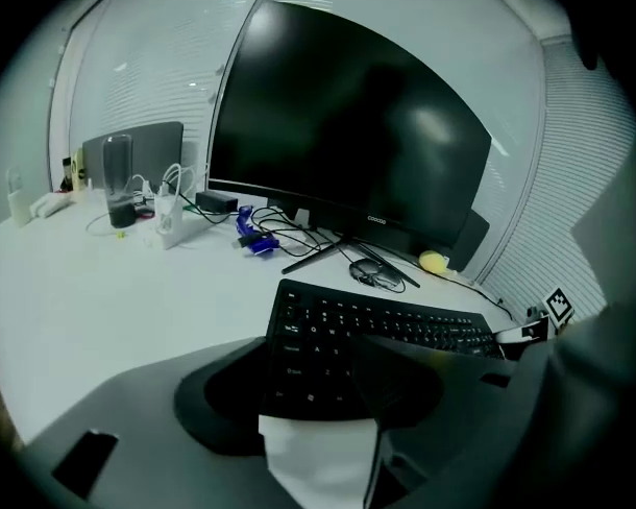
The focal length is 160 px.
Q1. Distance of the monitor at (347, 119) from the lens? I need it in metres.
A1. The monitor at (347, 119) sits about 0.218 metres away.

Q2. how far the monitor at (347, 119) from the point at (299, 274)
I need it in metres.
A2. Best guess: 0.277 metres.

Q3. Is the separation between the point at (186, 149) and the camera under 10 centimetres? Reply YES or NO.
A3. NO.

